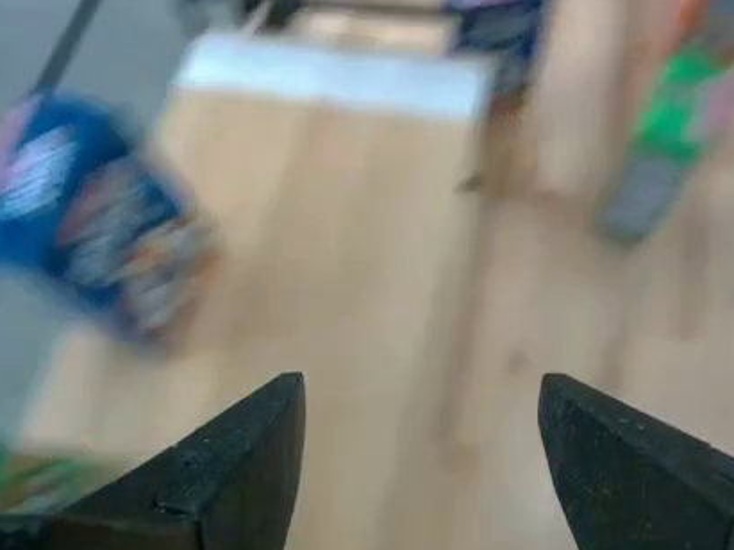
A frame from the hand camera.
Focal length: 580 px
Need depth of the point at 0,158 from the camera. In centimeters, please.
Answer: 21.1
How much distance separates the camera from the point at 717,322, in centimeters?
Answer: 42.9
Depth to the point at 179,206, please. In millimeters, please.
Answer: 280
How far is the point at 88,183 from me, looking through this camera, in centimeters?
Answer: 21.6
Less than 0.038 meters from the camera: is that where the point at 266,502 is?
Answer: no
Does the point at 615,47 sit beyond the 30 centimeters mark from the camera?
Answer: yes
